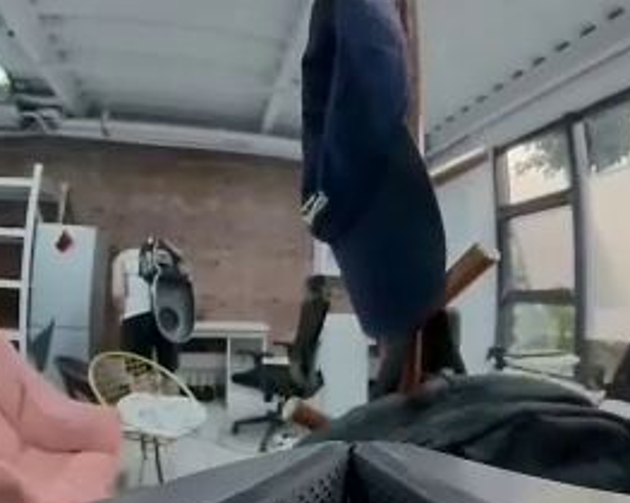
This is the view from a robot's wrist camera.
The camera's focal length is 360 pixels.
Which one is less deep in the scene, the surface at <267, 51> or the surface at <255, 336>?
The surface at <267, 51>.
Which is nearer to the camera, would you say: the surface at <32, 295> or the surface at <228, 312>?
The surface at <32, 295>.
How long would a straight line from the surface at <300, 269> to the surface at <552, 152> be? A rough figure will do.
Roughly 2.7 meters.
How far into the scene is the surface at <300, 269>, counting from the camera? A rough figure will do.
Roughly 3.8 meters.
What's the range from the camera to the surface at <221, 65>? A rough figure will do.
Roughly 2.8 meters.
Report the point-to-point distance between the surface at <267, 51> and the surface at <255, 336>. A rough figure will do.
Roughly 2.3 meters.
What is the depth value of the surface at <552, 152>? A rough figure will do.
Roughly 2.8 meters.
